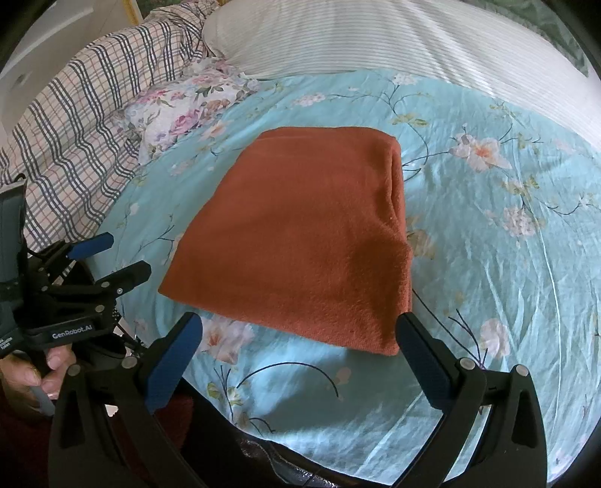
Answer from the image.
foreground pick, the point at x=378, y=116 vs the point at x=407, y=296 ... the point at x=407, y=296
foreground pick, the point at x=224, y=84 vs the point at x=235, y=339 ... the point at x=235, y=339
foreground pick, the point at x=343, y=109 vs the point at x=460, y=252 ... the point at x=460, y=252
the point at x=235, y=339 to the point at x=407, y=296 dist ... 146 millimeters
the point at x=439, y=237 z distance from camera ... 194 millimeters
the point at x=439, y=237–the point at x=378, y=116 distance ... 283 millimeters
